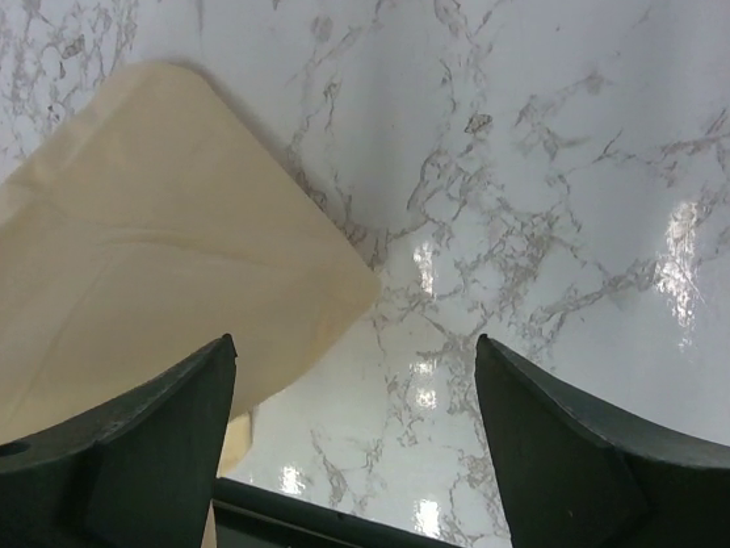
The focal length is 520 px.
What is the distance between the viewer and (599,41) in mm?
209

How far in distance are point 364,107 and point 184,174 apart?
3.85 inches

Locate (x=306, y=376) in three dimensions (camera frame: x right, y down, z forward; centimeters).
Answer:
(-3.5, 6.2, 31.0)

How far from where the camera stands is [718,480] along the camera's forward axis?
0.160 ft

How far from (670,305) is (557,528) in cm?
16.2

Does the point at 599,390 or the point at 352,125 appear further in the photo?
the point at 352,125

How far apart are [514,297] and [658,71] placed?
0.361ft

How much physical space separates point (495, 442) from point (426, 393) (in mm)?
150

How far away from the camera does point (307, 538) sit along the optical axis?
341mm

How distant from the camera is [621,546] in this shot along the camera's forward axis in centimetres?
6.8

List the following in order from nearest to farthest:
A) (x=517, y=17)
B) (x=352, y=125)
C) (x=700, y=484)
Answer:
1. (x=700, y=484)
2. (x=517, y=17)
3. (x=352, y=125)

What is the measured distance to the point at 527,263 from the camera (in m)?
0.240

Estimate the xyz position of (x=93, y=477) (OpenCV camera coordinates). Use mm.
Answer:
(-38, 28, 70)

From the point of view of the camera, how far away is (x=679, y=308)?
215mm

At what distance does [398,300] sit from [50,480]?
219 millimetres

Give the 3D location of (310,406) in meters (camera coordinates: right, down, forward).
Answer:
(-0.033, 0.081, 0.314)

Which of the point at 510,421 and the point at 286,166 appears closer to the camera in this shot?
the point at 510,421

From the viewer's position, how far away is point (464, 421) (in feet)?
0.886

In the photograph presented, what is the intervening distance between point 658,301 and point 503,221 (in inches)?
2.91

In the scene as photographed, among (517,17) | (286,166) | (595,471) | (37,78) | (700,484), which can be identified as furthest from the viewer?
(37,78)

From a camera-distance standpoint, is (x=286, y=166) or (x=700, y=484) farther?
(x=286, y=166)

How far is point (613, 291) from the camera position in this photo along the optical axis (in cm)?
22.5

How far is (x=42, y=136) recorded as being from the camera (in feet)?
1.232
